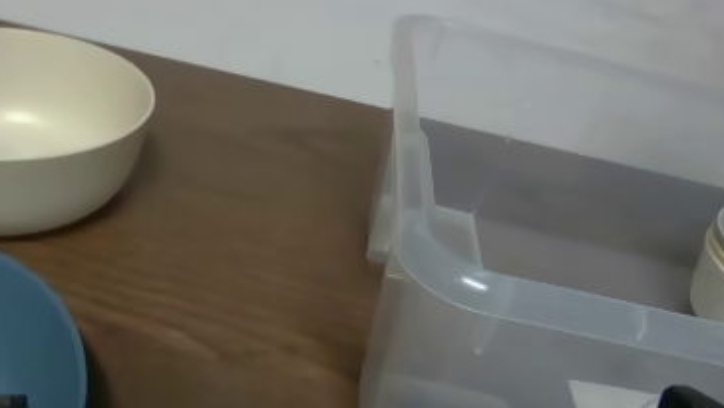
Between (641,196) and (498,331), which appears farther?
(641,196)

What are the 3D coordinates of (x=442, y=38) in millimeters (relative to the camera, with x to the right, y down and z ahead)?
(49, -102, 401)

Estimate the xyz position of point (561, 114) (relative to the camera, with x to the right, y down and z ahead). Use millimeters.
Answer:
(130, -59, 429)

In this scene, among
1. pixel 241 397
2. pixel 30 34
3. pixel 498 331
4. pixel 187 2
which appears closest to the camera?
pixel 498 331

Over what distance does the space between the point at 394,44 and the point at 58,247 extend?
211mm

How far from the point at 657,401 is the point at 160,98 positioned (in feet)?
1.399

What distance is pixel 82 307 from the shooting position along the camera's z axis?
0.312 meters

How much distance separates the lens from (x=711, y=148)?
0.438 m

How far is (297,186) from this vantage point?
45.7cm

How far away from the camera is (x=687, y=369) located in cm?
19.2

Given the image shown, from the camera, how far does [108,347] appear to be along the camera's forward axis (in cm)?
29.6

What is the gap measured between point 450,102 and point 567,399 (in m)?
0.247

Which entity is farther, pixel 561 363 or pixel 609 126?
pixel 609 126

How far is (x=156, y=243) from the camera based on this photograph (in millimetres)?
367

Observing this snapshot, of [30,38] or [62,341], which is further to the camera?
[30,38]

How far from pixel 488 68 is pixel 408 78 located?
152mm

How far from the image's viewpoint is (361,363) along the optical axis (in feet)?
1.084

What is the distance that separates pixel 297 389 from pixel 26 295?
0.127m

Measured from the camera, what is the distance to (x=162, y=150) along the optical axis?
0.453 m

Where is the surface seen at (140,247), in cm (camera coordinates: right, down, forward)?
(-12.6, 2.5, 36.0)

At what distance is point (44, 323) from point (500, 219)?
313 mm

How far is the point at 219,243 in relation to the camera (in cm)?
38.2

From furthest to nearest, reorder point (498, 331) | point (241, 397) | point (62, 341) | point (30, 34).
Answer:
point (30, 34)
point (241, 397)
point (62, 341)
point (498, 331)
